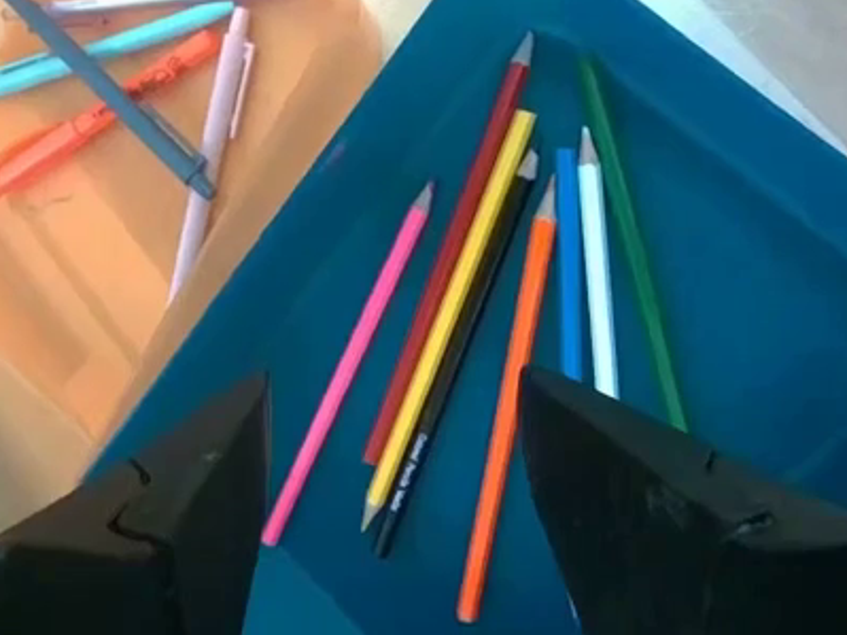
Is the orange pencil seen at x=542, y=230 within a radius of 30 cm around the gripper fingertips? Yep
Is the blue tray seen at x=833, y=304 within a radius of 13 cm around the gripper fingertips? Nope
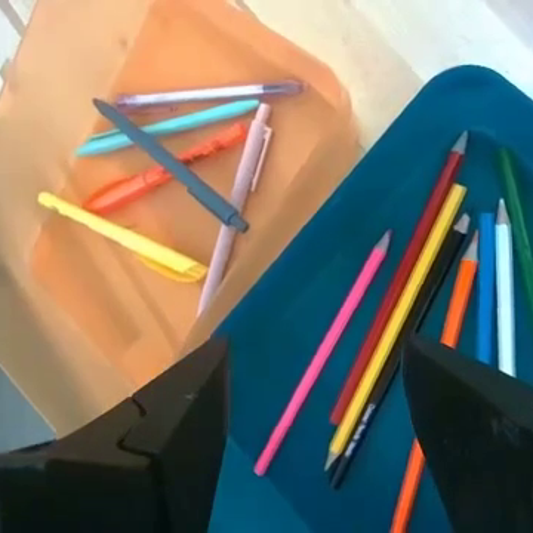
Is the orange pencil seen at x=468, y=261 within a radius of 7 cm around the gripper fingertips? Nope
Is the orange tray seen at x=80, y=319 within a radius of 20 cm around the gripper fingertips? Nope
